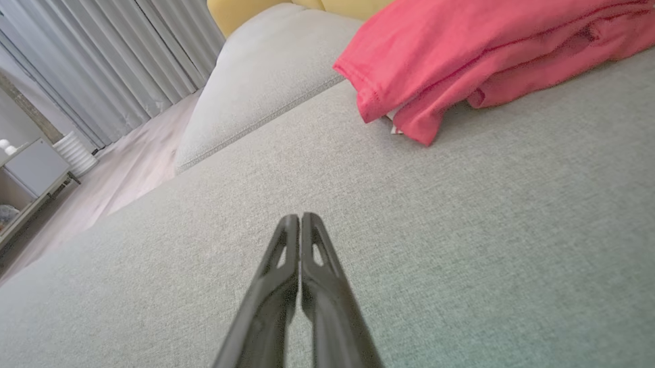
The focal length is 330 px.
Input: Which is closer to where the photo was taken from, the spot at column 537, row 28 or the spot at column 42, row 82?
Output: The spot at column 537, row 28.
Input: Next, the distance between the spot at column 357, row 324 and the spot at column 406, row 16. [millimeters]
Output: 295 mm.
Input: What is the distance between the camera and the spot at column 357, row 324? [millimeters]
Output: 66 mm.
